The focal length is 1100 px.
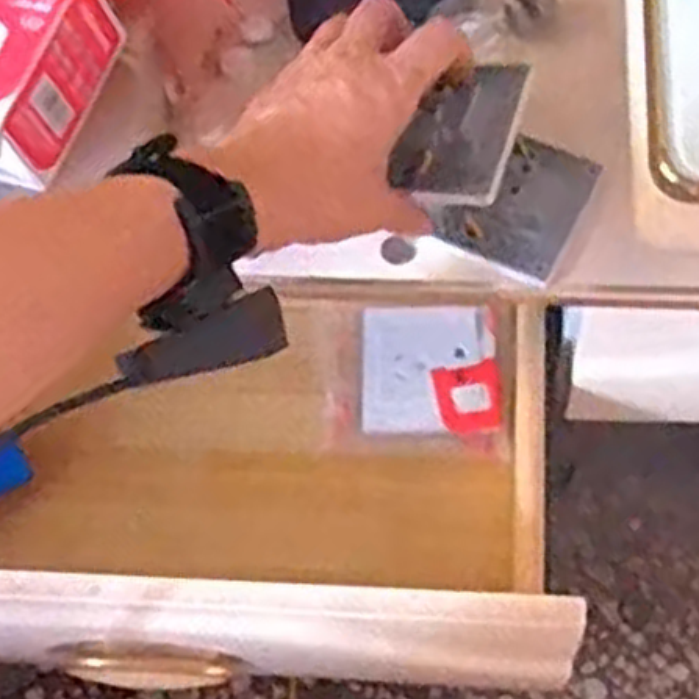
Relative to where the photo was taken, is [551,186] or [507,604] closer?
[507,604]

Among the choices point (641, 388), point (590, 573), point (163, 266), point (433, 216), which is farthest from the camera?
point (590, 573)

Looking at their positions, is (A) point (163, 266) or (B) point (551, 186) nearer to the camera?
(A) point (163, 266)

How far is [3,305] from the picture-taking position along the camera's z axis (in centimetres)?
37.7

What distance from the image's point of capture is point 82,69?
1.895ft

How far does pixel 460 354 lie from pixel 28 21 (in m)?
0.32

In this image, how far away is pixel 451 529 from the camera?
0.69 m

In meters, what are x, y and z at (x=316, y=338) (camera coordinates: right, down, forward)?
(-0.022, -0.007, 0.735)

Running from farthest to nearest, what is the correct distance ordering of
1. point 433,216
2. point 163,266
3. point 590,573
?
point 590,573
point 433,216
point 163,266

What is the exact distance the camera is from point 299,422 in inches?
28.21

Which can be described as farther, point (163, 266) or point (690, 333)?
point (690, 333)

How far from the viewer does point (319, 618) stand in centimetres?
55.8

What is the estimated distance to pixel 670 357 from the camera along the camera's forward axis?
0.66 meters

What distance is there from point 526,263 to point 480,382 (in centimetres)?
11.8

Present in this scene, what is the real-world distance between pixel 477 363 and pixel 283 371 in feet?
0.42

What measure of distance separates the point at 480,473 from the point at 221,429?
17.3cm

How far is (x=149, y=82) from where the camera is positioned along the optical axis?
0.63 m

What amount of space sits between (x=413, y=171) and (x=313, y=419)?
20.1cm

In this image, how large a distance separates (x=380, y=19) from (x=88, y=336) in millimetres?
229

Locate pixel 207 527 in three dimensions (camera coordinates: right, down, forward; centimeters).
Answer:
(-9.3, 11.6, 71.3)

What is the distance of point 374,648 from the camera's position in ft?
1.90

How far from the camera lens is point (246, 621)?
0.57m

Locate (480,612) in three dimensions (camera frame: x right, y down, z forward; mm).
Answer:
(66, 133, 544)
